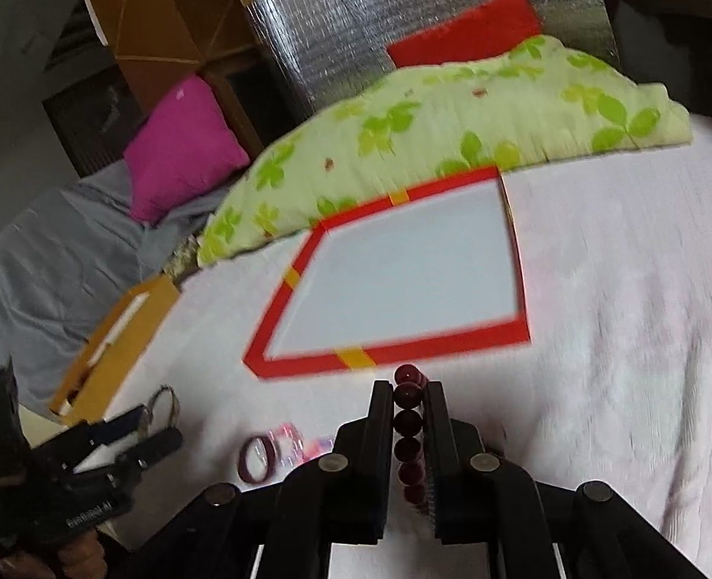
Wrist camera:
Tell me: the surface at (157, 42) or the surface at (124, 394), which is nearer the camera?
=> the surface at (124, 394)
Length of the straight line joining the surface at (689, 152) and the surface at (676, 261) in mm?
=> 238 millimeters
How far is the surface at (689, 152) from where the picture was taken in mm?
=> 304 millimeters
